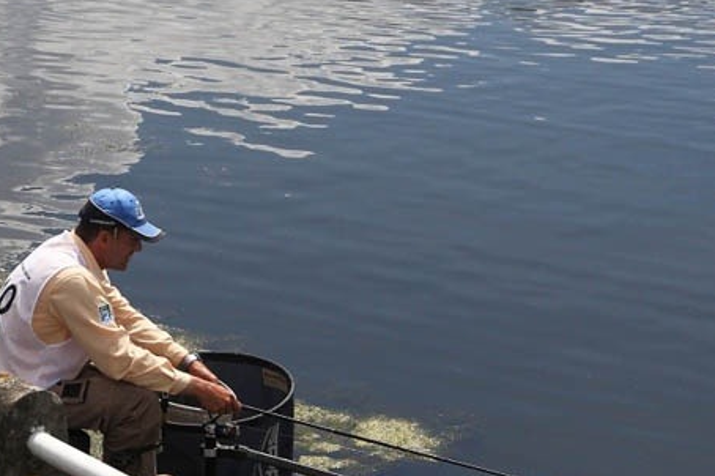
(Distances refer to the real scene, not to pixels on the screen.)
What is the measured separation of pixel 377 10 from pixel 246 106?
3906 millimetres

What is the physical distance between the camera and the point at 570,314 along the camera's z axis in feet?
41.3

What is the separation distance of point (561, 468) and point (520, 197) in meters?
4.24

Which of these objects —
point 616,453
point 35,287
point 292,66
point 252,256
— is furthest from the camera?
point 292,66

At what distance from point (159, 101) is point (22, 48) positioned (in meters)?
2.39

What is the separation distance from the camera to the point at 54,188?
47.0 ft

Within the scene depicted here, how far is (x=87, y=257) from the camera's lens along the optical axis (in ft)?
23.8

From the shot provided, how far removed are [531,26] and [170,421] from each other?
476 inches

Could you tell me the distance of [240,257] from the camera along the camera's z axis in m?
13.2

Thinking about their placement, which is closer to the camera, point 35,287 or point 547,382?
point 35,287

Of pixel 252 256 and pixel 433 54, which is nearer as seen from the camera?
pixel 252 256

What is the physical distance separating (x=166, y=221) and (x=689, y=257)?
361 cm

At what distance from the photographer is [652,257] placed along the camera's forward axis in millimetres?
13403

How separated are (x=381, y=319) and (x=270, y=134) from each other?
150 inches

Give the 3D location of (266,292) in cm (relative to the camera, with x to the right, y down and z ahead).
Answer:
(-58, 35, 1267)

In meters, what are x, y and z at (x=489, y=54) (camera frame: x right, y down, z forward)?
(1.23, -1.71, 18.39)

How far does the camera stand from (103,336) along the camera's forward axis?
23.6 feet

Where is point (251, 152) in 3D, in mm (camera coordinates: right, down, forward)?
(-829, -669, 15332)

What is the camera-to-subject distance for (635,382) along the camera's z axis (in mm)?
11570

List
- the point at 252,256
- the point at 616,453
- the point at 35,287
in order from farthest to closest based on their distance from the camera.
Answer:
the point at 252,256
the point at 616,453
the point at 35,287

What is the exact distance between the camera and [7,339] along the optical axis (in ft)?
23.7

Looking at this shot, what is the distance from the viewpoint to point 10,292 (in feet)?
23.6
